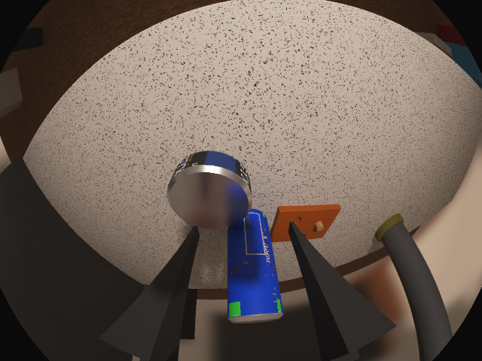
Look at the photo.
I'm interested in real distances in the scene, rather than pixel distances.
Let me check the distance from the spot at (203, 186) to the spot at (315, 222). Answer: about 0.174 m
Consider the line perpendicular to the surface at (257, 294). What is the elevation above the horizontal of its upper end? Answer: about 0°
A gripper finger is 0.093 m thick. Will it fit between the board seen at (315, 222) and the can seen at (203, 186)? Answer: no
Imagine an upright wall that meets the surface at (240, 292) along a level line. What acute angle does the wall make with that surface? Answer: about 0°
